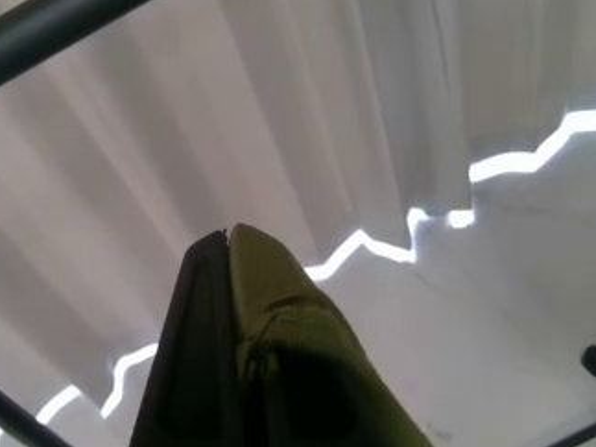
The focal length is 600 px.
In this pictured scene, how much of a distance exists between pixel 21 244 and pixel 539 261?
3.583 feet

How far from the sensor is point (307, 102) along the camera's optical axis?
46.46 inches

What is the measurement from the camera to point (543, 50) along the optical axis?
53.46 inches

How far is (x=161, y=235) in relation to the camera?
4.010 ft

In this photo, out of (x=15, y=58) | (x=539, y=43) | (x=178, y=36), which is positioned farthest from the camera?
(x=539, y=43)

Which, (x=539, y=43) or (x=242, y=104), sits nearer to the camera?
(x=242, y=104)

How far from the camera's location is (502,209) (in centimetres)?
150.8

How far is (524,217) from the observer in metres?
1.481

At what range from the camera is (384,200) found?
1.388 meters

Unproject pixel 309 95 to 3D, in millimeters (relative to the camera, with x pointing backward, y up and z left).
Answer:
(-1170, 240, -15)

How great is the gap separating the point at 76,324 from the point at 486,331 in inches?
34.99

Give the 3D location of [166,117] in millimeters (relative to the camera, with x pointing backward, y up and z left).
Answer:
(-1054, 189, 234)

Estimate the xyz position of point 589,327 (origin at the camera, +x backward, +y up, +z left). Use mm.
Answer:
(-1275, -208, -557)

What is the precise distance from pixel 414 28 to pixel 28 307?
932mm

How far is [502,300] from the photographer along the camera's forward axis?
1.356 m

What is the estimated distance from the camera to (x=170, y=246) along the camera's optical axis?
4.114 ft

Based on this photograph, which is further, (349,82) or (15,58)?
(349,82)

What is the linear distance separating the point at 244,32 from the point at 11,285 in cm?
66.8

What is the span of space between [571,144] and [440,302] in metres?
0.521

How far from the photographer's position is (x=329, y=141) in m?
1.272

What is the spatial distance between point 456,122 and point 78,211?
0.788 meters

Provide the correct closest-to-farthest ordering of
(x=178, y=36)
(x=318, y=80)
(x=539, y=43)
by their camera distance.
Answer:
1. (x=178, y=36)
2. (x=318, y=80)
3. (x=539, y=43)
